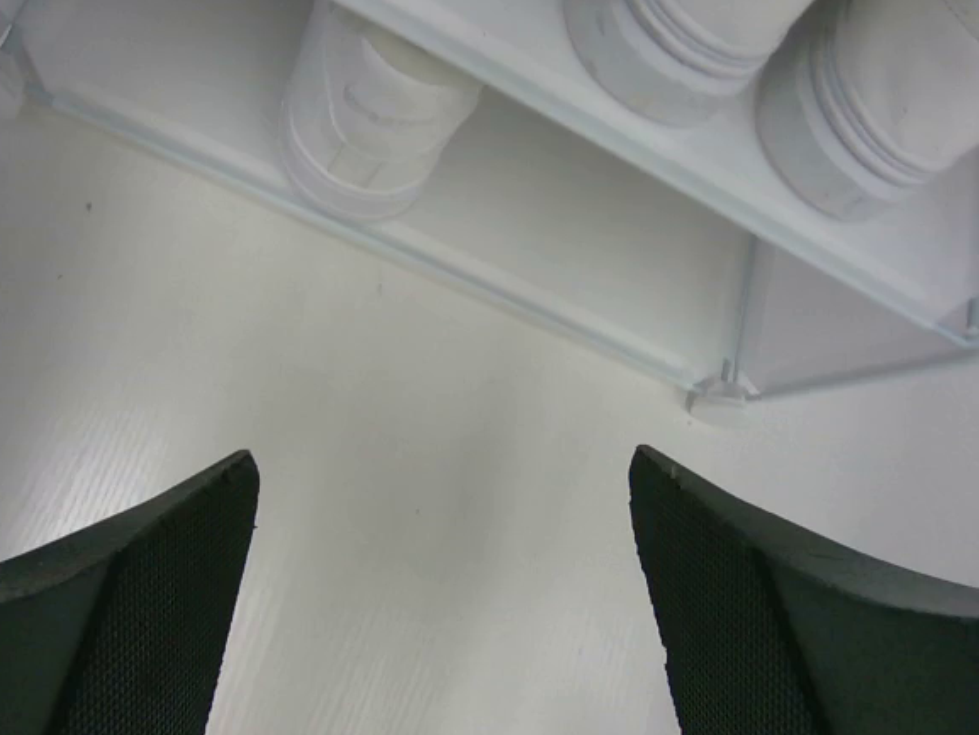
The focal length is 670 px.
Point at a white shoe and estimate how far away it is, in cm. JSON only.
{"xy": [369, 114], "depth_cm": 24.6}
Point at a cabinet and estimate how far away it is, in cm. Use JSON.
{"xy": [725, 386], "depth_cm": 37.8}
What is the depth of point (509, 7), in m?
0.209
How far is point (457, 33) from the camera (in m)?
0.203
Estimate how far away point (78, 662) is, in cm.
7.8
